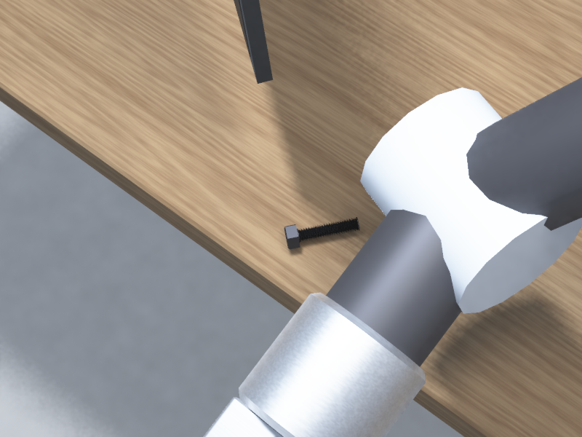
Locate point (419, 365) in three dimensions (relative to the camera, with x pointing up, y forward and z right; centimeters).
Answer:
(-6.1, 54.2, 5.3)

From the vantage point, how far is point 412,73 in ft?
2.508

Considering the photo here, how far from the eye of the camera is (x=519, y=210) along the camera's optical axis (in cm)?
51.6

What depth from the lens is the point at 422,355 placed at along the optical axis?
539 millimetres

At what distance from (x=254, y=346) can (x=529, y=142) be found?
1.097 metres

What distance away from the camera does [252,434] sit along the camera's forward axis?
52.9 centimetres

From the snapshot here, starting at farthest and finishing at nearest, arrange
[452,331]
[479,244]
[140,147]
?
1. [140,147]
2. [452,331]
3. [479,244]

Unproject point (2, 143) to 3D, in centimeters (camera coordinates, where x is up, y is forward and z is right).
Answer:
(9.9, 173.5, -38.3)

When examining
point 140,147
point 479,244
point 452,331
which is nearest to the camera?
point 479,244

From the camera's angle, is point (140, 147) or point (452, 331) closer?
point (452, 331)

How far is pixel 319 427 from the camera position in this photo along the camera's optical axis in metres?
0.518

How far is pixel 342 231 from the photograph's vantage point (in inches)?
28.17

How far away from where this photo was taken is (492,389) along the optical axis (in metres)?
0.676

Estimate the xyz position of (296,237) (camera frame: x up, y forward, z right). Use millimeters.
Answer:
(-10, 710, 3)

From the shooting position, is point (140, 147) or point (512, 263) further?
point (140, 147)

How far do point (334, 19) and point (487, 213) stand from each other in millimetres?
297

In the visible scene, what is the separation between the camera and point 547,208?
51.1 cm

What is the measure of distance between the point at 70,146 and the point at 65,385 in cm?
84.2

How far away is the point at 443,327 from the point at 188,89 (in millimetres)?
290

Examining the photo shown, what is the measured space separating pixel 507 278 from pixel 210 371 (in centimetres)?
105.0

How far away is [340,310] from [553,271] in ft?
0.697

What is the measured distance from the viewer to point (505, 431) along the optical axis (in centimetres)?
66.5

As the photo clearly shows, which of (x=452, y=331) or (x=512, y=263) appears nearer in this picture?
(x=512, y=263)
